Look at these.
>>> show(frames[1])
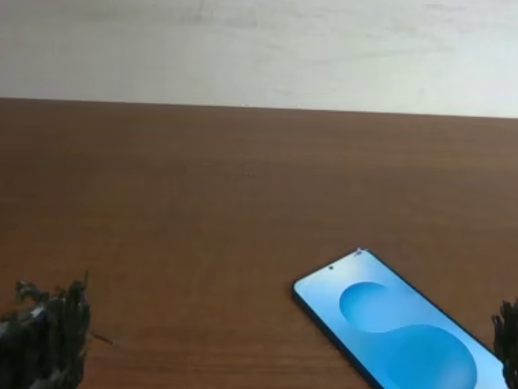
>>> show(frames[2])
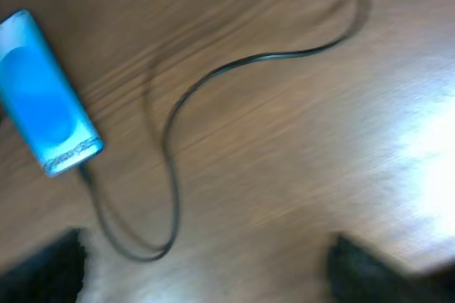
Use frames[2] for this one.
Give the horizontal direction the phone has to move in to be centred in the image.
right
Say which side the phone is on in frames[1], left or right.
right
